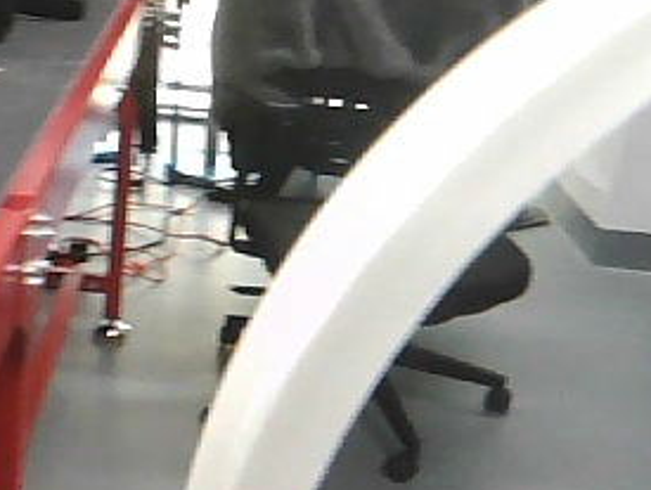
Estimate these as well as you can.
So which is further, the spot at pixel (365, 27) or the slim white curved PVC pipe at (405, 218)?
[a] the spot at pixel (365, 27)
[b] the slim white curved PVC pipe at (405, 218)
a

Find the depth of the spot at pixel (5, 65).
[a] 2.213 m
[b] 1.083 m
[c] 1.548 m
c

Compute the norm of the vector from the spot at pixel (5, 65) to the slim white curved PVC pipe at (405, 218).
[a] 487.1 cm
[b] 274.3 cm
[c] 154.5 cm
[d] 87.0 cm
c

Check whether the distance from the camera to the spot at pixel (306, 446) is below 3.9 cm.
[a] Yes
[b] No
b

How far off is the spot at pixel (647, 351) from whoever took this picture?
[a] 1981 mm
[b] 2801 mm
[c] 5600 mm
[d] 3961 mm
b

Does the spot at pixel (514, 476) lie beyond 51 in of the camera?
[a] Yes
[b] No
a

